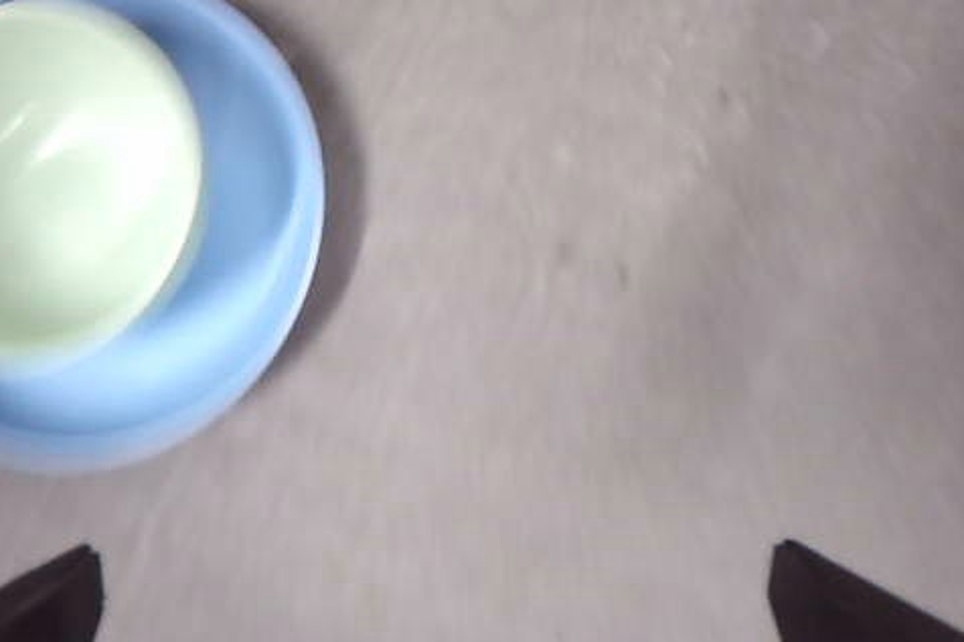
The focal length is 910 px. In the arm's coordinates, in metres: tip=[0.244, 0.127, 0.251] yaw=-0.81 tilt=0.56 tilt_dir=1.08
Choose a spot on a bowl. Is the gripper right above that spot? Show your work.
Bowl: at (21, 165)
Where the gripper would land: (549, 527)
Offset right in the picture ≈ -0.206 m
Offset up in the picture ≈ 0.140 m
Picture right, in the arm's axes = (cos(yaw), sin(yaw)) = (cos(-0.81), sin(-0.81)) = (0.689, -0.724)
Picture up, in the arm's axes = (-sin(yaw), cos(yaw)) = (0.724, 0.689)
Move = offset right · picture right + offset up · picture up = -0.206 · (0.689, -0.724) + 0.140 · (0.724, 0.689) = (-0.041, 0.246) m
New position = tip + move = (0.244, 0.127) + (-0.041, 0.246) = (0.203, 0.373) m
Distance to move = √((-0.041)² + 0.246²) = 0.249 m
Lined up (within 0.02 m)? 0.249 ≥ 0.02, so no
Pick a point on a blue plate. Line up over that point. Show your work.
Blue plate: at (156, 385)
Where the gripper would land: (549, 527)
Offset right in the picture ≈ -0.151 m
Offset up in the picture ≈ 0.053 m
Picture right, in the arm's axes = (cos(yaw), sin(yaw)) = (cos(-0.81), sin(-0.81)) = (0.689, -0.724)
Picture up, in the arm's axes = (-sin(yaw), cos(yaw)) = (0.724, 0.689)
Move = offset right · picture right + offset up · picture up = -0.151 · (0.689, -0.724) + 0.053 · (0.724, 0.689) = (-0.066, 0.146) m
New position = tip + move = (0.244, 0.127) + (-0.066, 0.146) = (0.178, 0.273) m
Distance to move = √((-0.066)² + 0.146²) = 0.160 m
Lined up before moving (within 0.02 m)? 0.160 ≥ 0.02, so no
